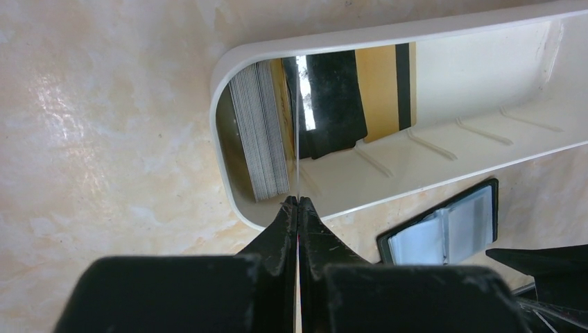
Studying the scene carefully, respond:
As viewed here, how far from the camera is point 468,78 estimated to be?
0.269 m

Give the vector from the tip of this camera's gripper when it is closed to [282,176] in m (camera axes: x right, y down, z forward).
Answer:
(-0.011, -0.013, 0.044)

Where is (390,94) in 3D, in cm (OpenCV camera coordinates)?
(7.6, -5.9, 24.7)

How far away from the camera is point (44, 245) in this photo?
22.2 centimetres

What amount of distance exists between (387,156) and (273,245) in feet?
0.564

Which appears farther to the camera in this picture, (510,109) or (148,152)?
(510,109)

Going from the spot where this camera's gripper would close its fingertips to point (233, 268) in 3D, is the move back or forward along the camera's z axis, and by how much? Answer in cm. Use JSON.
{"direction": "back", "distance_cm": 11.6}

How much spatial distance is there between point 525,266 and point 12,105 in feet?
1.545

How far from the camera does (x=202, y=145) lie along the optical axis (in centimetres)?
22.6

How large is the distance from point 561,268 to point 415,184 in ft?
0.811

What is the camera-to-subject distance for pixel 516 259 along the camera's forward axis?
321 millimetres

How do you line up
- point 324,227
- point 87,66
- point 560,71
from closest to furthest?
point 324,227 → point 87,66 → point 560,71

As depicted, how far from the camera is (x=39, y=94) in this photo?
0.596ft

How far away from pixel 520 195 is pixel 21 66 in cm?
49.6

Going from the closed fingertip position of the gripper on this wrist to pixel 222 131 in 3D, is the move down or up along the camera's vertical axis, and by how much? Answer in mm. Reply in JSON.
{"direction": "up", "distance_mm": 39}

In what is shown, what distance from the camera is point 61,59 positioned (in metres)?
0.178

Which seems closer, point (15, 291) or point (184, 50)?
point (184, 50)

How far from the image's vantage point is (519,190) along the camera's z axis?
0.369m

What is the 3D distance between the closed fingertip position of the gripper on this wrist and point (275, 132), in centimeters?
5.2

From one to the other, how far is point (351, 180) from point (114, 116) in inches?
6.63

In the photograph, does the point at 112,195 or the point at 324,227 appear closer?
the point at 324,227

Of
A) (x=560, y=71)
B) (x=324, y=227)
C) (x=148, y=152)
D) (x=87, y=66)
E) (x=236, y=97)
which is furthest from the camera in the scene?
(x=560, y=71)

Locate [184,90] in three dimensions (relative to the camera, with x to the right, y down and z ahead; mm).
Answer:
(-79, -52, 206)

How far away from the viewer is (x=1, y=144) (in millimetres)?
187

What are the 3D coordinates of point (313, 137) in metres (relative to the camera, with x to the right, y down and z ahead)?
(0.012, -0.023, 0.239)

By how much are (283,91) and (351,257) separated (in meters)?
0.157

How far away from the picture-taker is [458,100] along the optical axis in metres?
0.276
